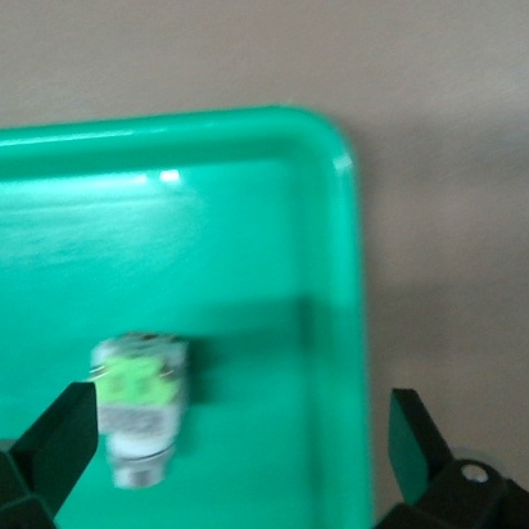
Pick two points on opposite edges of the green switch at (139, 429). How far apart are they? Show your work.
Actual span ≈ 6.5 cm
Edges: (139, 333), (139, 488)
Span in pixels = 488 - 333 = 155 px
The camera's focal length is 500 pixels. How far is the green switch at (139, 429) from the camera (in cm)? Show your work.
Depth = focal length * actual span / span in pixels = 500 * 6.5 / 155 = 21.0 cm
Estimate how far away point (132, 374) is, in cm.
20.5
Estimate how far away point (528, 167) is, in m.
0.221
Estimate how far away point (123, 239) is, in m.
0.226
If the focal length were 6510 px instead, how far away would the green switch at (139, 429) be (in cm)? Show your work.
Depth = focal length * actual span / span in pixels = 6510 * 6.5 / 155 = 273.0 cm
